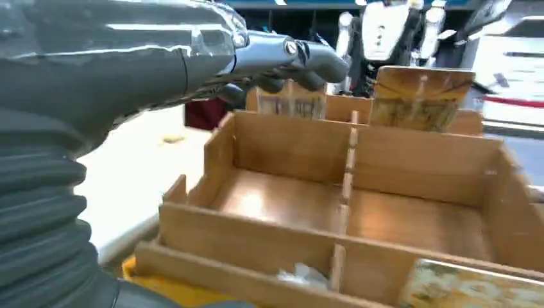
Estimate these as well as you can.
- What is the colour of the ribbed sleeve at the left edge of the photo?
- The ribbed sleeve is dark grey.
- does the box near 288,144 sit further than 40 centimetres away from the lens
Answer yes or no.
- no
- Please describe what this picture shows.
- A dark grey robotic hand extends over an open brown compartmented box, with cards standing at its front and back and a blurred white and black machine in the background.
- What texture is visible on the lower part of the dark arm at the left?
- Ribbed, with horizontal folds
